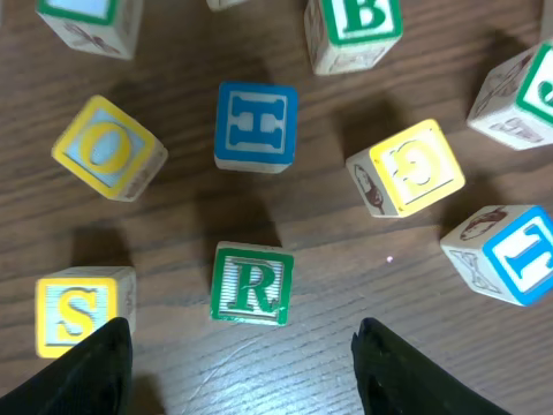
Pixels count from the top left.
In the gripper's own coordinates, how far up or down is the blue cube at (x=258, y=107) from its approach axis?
4.3cm up.
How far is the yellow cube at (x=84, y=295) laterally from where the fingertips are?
5.7cm to the left.
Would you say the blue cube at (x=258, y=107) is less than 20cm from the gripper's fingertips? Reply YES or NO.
YES.
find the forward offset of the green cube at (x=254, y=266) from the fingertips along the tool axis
4.7cm.
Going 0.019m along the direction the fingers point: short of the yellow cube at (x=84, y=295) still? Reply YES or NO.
YES.
